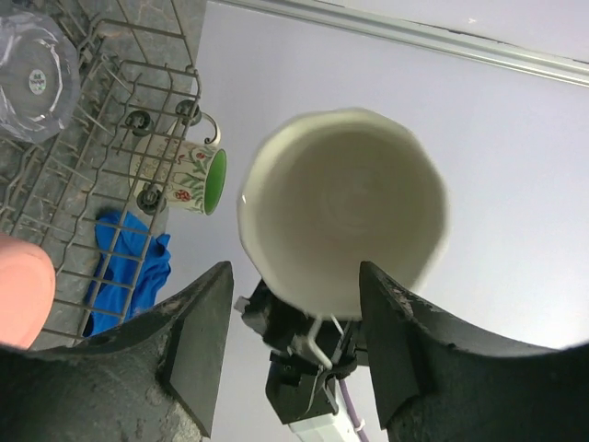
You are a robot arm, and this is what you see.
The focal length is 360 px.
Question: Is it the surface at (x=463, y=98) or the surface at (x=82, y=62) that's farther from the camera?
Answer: The surface at (x=463, y=98).

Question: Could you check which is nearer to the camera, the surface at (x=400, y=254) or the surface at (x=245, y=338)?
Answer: The surface at (x=400, y=254).

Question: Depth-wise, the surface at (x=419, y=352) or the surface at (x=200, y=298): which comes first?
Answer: The surface at (x=419, y=352).

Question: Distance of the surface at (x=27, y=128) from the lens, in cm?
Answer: Approximately 19.2 centimetres.

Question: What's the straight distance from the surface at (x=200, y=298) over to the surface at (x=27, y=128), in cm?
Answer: Approximately 16.6 centimetres.

